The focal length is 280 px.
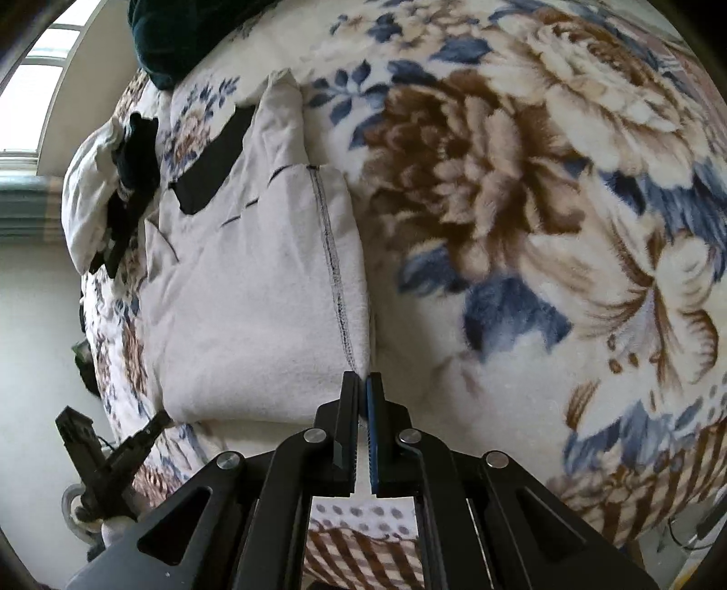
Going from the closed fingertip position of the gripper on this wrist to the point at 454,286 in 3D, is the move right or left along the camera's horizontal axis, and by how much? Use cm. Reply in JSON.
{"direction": "right", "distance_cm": 5.5}

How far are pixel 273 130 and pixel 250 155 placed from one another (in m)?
0.050

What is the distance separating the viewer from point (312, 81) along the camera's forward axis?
0.215m

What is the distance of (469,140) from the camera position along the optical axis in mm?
159

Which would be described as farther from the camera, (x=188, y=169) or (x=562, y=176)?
(x=188, y=169)

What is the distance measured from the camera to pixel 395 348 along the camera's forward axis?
18.7cm

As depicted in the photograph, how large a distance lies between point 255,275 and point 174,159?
35.8 centimetres

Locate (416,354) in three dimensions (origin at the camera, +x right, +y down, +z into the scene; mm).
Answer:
(34, 32, 180)

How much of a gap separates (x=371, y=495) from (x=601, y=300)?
222mm

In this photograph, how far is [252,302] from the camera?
0.622ft

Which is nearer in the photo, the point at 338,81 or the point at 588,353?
the point at 588,353

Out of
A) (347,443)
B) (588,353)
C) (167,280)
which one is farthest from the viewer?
(167,280)

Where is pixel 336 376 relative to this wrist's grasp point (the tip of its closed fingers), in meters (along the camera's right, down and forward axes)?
(-0.016, 0.002, 0.019)

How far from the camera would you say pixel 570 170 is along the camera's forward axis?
12.9 cm

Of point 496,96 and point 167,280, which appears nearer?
point 496,96

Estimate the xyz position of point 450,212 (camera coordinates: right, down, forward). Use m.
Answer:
(0.056, -0.061, 0.169)

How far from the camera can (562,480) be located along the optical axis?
12.8 cm

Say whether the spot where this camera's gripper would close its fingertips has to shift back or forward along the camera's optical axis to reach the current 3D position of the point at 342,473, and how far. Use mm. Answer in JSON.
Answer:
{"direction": "back", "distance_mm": 65}

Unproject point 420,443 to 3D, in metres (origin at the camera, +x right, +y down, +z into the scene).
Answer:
(0.016, 0.039, 0.071)

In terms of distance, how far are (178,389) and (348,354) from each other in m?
0.199

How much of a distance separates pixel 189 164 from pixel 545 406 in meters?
0.489

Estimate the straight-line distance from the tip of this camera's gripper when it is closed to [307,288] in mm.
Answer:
65

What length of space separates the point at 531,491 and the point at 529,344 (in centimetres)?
11.7

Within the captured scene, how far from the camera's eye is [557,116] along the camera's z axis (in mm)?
126

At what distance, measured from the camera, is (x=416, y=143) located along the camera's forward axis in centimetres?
17.6

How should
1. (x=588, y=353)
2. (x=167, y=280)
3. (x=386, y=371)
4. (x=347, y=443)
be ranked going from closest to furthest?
(x=347, y=443) < (x=588, y=353) < (x=386, y=371) < (x=167, y=280)

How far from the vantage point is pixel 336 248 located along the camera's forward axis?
15.5 cm
